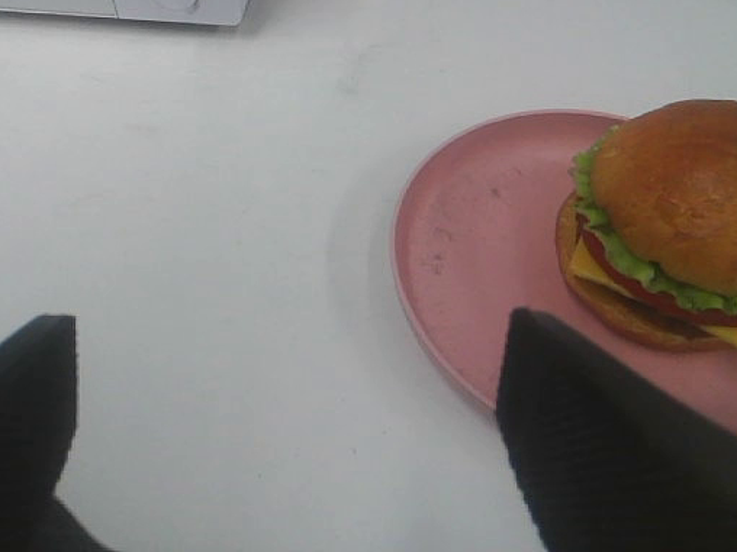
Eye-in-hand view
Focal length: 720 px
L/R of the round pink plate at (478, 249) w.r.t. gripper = right
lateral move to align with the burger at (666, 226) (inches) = right by 6.3
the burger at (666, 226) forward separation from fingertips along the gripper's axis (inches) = 6.7
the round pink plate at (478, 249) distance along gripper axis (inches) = 10.2
